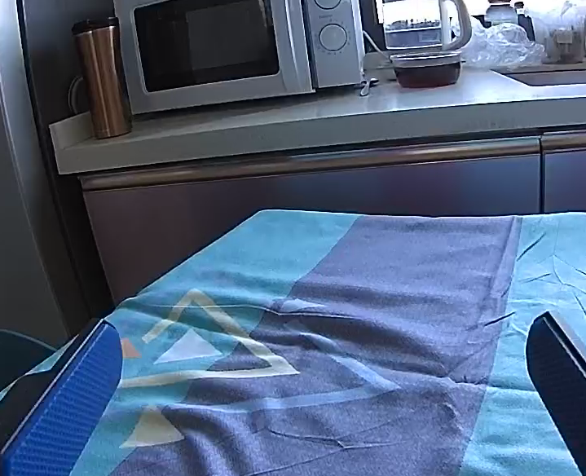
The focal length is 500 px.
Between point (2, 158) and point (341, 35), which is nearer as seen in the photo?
point (2, 158)

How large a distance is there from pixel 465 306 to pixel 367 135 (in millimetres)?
380

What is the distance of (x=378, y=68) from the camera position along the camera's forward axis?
3.291 ft

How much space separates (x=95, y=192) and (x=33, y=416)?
0.763 m

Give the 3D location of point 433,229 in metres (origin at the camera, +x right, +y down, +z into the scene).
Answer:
(0.136, -0.007, 0.470)

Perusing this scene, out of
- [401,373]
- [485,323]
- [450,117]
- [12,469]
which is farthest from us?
[450,117]

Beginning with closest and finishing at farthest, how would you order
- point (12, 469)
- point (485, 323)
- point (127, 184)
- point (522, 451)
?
point (12, 469) < point (522, 451) < point (485, 323) < point (127, 184)

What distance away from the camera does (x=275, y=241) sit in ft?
1.662

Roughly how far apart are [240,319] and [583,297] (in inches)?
10.16

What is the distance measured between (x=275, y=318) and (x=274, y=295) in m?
0.036

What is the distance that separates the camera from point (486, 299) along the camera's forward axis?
35.1 cm

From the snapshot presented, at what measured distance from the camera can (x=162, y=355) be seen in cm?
34.7

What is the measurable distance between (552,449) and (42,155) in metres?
0.800

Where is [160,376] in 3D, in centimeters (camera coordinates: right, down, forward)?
(-8.9, 9.5, 32.2)

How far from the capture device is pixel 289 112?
0.752 m

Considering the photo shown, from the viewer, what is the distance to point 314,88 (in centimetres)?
84.0

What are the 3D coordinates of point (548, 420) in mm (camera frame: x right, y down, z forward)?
(134, 102, 231)

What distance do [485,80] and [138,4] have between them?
0.664 metres

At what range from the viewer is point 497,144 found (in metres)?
0.647

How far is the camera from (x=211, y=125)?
746mm

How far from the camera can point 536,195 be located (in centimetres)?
66.2

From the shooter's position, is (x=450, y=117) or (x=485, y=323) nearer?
(x=485, y=323)

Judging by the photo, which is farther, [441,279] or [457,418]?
[441,279]
